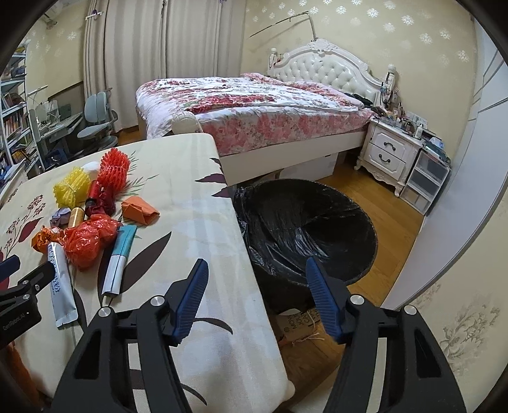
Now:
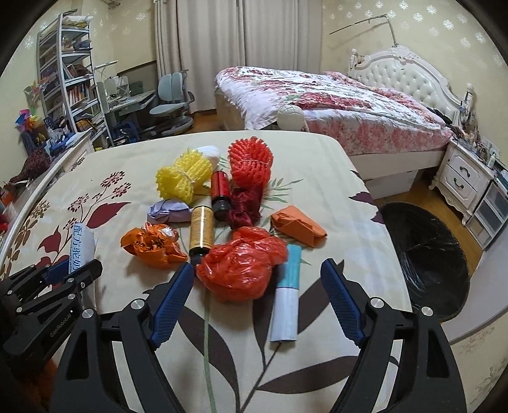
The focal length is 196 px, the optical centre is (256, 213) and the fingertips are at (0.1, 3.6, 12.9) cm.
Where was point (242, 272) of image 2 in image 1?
[77, 240]
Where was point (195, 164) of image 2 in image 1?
[77, 178]
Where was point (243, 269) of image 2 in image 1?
[78, 239]
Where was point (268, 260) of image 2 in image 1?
[97, 233]
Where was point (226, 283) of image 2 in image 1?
[70, 249]
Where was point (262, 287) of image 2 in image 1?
[91, 251]
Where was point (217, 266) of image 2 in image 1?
[66, 240]
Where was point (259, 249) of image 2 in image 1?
[93, 226]
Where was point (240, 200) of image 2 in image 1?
[100, 199]
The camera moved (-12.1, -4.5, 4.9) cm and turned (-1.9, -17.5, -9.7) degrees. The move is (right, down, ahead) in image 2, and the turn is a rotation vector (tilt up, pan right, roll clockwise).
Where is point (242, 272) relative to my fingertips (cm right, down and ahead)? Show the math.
Same point in image 1: (77, 240)
Lens distortion: too large to triangulate
Depth ~ 12.9 cm
Right of the camera = (x - centre x) * depth / focal length = (242 - 256) * 12.9 / 196 = -0.9 cm
Down from the camera = (y - centre y) * depth / focal length = (272 - 213) * 12.9 / 196 = 3.9 cm
Offset = (right, down, depth) - fingertips = (-0.9, 3.9, 12.9) - (0.1, 3.6, 12.9) = (-1.0, 0.3, 0.0) cm
Between the fingers? yes
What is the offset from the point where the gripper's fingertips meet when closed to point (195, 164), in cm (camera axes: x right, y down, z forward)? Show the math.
Same point in image 1: (77, 178)
Lens distortion: too large to triangulate
Depth ~ 23.2 cm
Right of the camera ~ -7.6 cm
Down from the camera ~ -6.2 cm
Offset = (right, down, depth) - fingertips = (-7.6, -6.2, 23.2) - (0.1, 3.6, 12.9) = (-7.7, -9.8, 10.3) cm
Between the fingers? no
